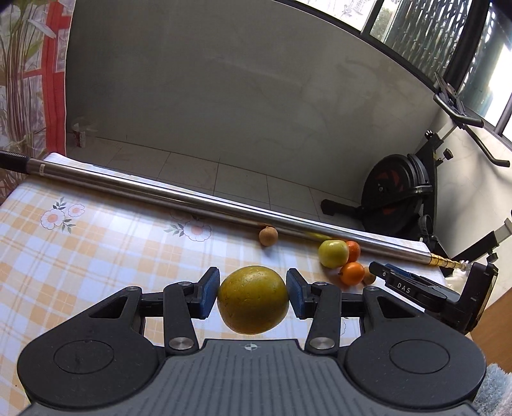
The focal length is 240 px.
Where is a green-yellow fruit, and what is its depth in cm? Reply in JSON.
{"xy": [253, 295], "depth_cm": 11.7}
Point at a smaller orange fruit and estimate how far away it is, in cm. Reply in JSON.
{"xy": [352, 272], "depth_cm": 32.1}
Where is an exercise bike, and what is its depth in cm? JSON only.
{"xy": [399, 198], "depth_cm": 102.9}
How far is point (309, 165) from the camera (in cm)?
140.6
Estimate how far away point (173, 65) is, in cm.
98.7
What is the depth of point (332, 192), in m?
1.537
